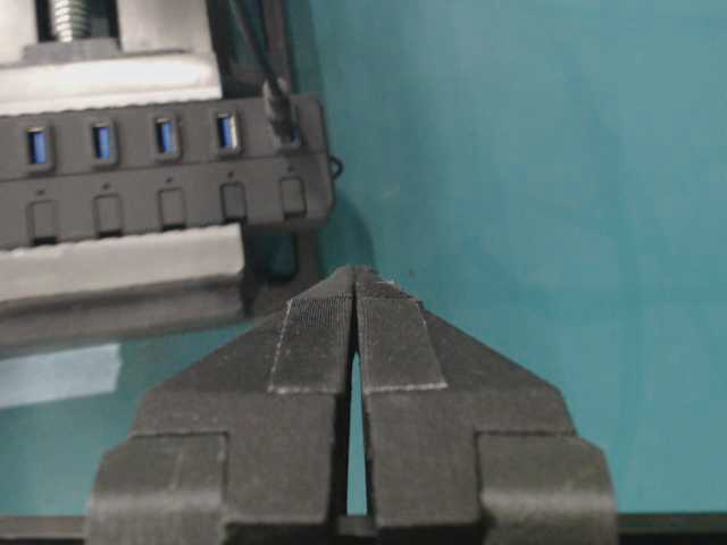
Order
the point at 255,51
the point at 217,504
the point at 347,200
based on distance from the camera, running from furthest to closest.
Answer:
the point at 347,200, the point at 255,51, the point at 217,504

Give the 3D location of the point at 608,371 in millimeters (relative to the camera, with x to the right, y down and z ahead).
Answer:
(107, 38, 318)

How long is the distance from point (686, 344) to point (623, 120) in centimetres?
10.5

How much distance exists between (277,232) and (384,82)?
0.332 feet

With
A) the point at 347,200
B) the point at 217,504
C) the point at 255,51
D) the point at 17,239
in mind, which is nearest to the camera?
the point at 217,504

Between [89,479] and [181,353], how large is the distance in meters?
0.058

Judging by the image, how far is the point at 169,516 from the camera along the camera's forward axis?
0.077 metres

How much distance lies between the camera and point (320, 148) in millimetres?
258

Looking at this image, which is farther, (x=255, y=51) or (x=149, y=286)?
(x=149, y=286)

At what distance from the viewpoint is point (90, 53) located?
0.850 feet

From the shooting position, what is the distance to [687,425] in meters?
0.319

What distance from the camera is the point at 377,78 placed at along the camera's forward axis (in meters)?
0.326

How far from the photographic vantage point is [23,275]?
236 millimetres

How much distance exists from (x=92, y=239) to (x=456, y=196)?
0.154 meters

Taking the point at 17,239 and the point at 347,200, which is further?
the point at 347,200

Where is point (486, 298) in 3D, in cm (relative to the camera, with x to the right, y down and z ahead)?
(5.5, 0.6, 31.6)

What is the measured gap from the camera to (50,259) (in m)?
0.238

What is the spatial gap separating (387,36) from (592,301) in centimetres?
14.8

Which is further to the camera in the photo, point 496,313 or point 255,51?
point 496,313

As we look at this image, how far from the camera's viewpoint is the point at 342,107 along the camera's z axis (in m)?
0.321

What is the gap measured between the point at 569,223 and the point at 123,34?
201 mm

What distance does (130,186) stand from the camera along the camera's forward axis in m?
0.246

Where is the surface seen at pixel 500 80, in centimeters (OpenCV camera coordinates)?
(6.4, -9.2, 33.4)
